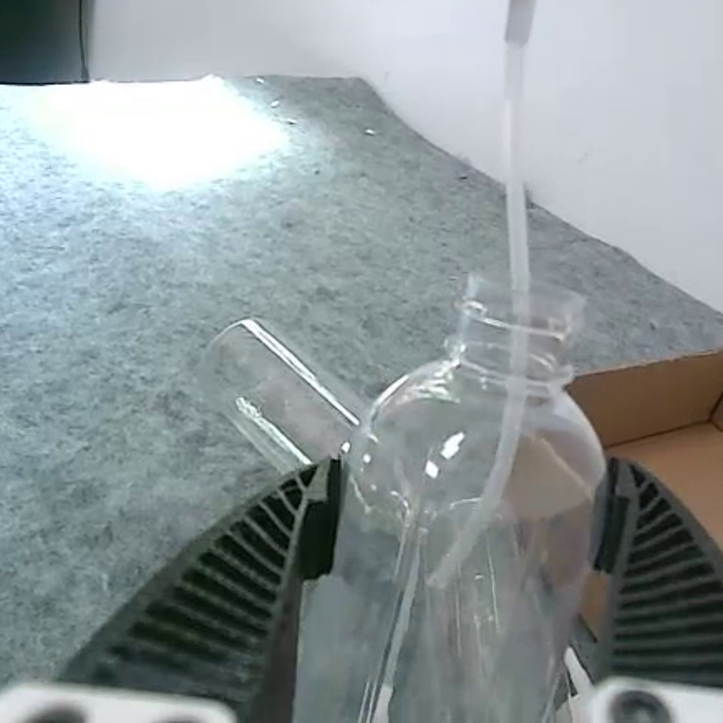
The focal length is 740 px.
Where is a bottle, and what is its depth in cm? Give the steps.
Pixel: (407, 644)
Endpoints: (347, 484), (594, 545)
Size in pixels = √((594 - 347)² + (545 - 484)²) = 254 px
True size ≈ 4.2 cm
Depth = focal length × true size / size in pixels = 740 × 4.2 / 254 = 12.2 cm
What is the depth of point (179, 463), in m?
0.29
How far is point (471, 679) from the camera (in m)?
0.12
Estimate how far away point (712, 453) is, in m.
0.37
